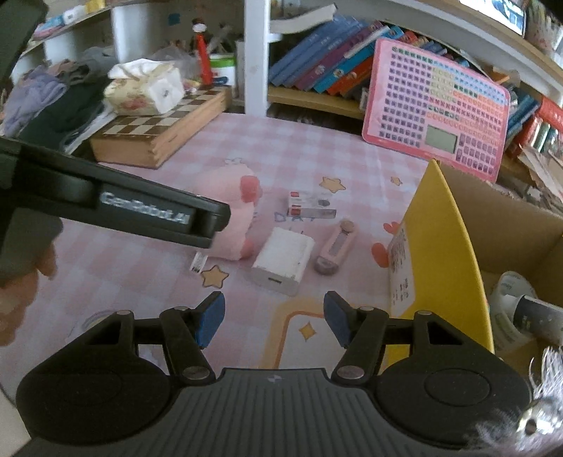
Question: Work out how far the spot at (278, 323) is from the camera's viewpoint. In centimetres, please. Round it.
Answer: 21 centimetres

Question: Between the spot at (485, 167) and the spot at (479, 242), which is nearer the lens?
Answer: the spot at (479, 242)

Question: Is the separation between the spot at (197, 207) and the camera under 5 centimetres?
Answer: nope

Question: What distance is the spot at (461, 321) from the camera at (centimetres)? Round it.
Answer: 11 centimetres

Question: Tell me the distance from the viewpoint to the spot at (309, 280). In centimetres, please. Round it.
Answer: 24 centimetres

